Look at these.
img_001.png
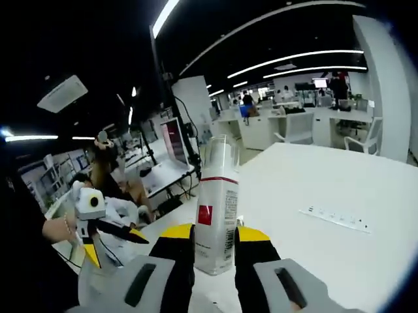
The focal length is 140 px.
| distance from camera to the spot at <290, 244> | 29.7cm |
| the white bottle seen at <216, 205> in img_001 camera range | 9.7cm |
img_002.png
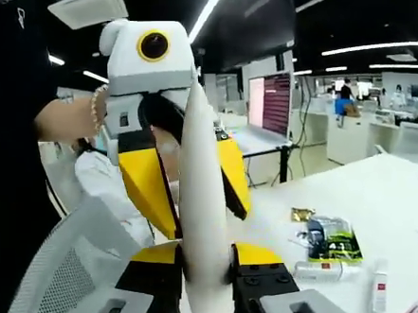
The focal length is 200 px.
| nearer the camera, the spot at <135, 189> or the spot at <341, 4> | the spot at <135, 189> |
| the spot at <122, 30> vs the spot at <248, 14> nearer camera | the spot at <122, 30> |
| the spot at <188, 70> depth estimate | 16.6cm |
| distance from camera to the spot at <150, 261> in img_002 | 8.2cm |
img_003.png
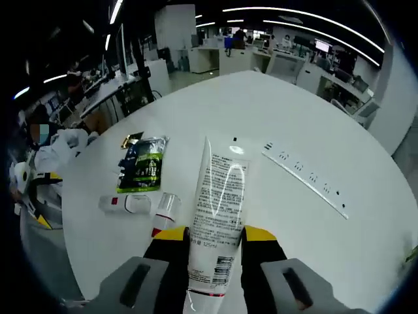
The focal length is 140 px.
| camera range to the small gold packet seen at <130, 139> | 35.0cm |
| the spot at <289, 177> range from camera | 25.5cm |
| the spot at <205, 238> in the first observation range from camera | 9.2cm |
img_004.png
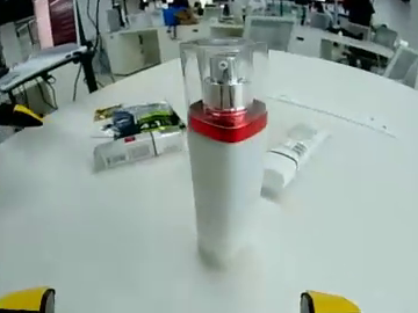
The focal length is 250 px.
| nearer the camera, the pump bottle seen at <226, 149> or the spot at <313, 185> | the pump bottle seen at <226, 149> |
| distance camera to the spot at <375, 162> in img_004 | 30.9cm |
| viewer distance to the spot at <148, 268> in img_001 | 4.7cm |
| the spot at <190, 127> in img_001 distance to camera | 420.7cm |
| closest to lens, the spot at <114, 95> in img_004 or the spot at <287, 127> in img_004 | the spot at <287, 127> in img_004 |
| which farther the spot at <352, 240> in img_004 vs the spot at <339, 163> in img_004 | the spot at <339, 163> in img_004 |
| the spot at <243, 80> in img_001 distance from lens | 470.9cm |
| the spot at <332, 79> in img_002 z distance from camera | 449.1cm |
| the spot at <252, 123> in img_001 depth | 274.9cm |
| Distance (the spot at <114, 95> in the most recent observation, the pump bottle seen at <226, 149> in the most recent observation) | 54.4cm |
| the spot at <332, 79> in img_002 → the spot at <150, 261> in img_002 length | 604.0cm |
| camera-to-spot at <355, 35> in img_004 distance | 234.7cm |
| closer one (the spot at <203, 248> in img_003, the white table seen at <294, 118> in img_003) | the spot at <203, 248> in img_003 |
